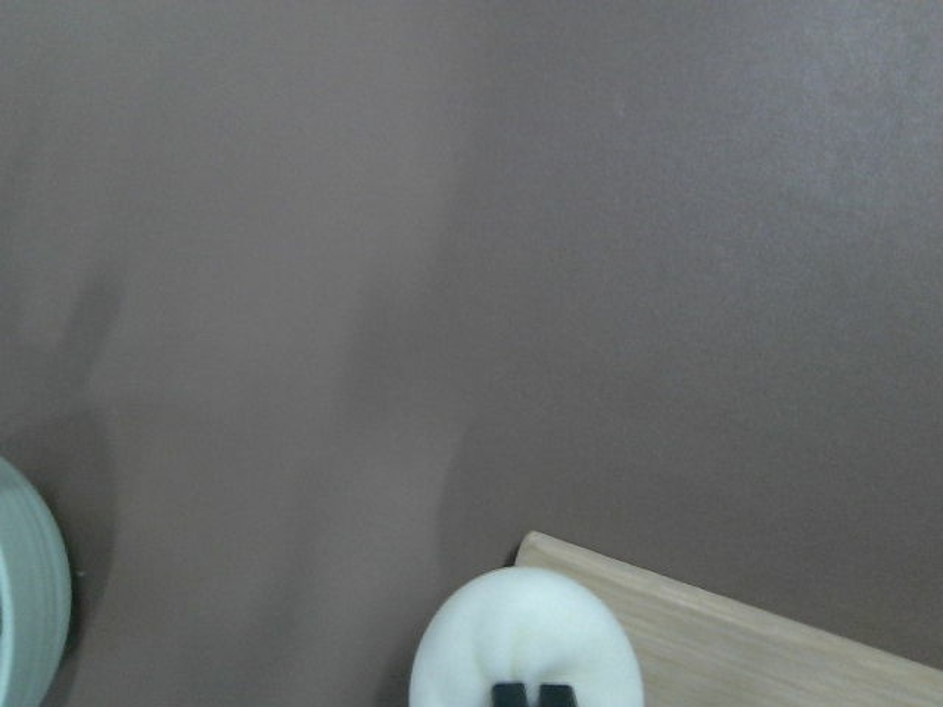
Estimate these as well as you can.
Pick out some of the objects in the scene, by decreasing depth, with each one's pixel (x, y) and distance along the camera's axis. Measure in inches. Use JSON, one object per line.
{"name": "light green bowl", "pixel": [34, 567], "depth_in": 8.5}
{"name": "wooden board", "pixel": [696, 647], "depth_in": 8.0}
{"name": "white round object", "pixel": [534, 628], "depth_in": 6.7}

